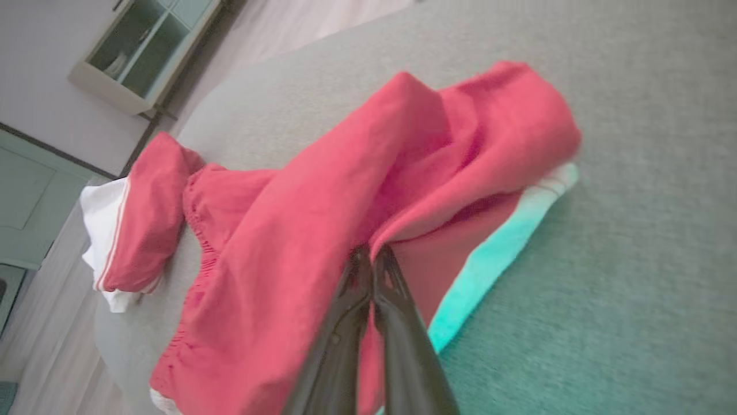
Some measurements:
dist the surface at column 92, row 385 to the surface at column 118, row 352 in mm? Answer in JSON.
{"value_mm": 1300}

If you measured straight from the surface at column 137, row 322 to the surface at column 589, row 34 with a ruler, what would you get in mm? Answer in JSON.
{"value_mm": 463}

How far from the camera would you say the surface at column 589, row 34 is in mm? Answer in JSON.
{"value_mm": 148}

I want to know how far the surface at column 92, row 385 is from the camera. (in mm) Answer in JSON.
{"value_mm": 1142}

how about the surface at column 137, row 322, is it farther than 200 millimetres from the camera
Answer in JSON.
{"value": true}

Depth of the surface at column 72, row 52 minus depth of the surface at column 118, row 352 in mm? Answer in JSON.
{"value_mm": 1197}

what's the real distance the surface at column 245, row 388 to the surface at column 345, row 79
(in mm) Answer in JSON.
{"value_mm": 246}

